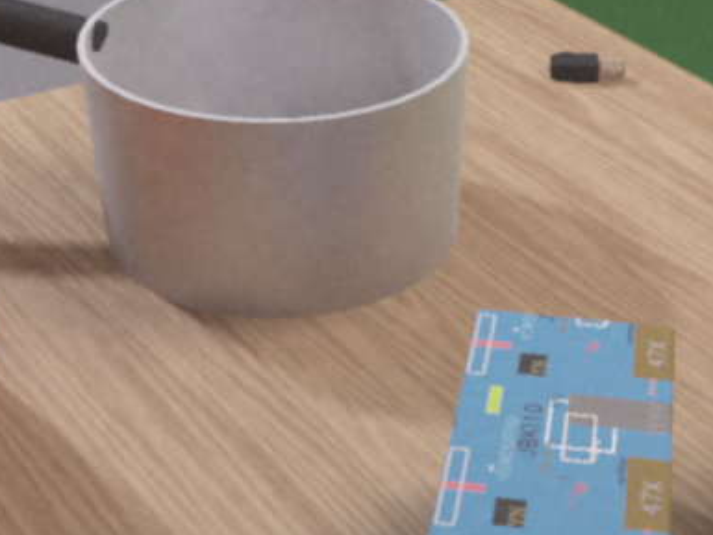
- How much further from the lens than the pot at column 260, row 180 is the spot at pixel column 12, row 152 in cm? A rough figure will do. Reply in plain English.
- The offset in depth of the spot at pixel column 12, row 152 relative to the pot at column 260, row 180 is 17 centimeters.
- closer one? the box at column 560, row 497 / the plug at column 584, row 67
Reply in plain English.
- Between the plug at column 584, row 67 and the box at column 560, row 497, the nearer to the camera turns out to be the box.
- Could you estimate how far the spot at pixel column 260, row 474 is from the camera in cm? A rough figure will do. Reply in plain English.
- Relative to the camera, the spot at pixel column 260, row 474 sits at a depth of 56 centimeters.
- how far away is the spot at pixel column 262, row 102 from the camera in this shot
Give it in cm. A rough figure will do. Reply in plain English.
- The range from the camera to the spot at pixel column 262, row 102 is 78 centimeters.
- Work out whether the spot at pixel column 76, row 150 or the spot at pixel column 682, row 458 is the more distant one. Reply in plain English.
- Checking the spot at pixel column 76, row 150 against the spot at pixel column 682, row 458, the farther from the camera turns out to be the spot at pixel column 76, row 150.
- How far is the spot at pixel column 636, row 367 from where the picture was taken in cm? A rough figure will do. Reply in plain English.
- Along the camera's viewing axis, the spot at pixel column 636, row 367 is 49 centimeters out.
